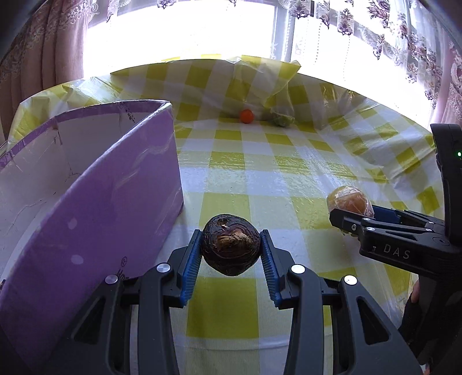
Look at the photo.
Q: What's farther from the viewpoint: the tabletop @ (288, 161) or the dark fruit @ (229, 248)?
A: The tabletop
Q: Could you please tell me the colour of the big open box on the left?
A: Purple
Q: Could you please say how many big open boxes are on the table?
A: One
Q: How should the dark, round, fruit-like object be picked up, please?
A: Gently, so it doesn't roll away
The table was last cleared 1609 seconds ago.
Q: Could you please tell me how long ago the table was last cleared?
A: 1609 seconds
